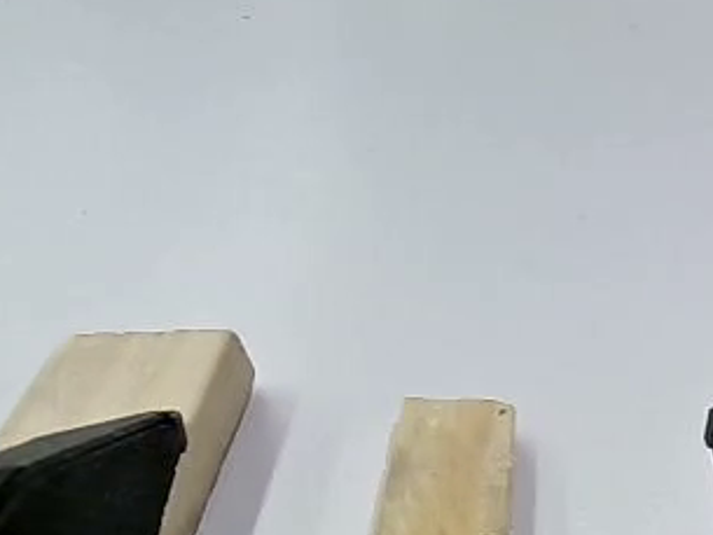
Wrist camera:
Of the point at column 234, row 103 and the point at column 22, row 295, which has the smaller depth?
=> The point at column 22, row 295
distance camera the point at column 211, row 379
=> 5.8 inches
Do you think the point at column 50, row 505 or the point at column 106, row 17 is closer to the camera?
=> The point at column 50, row 505
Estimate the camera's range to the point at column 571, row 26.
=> 12.3 inches
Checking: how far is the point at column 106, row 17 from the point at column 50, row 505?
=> 11.7 inches
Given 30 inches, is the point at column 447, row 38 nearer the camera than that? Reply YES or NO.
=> YES
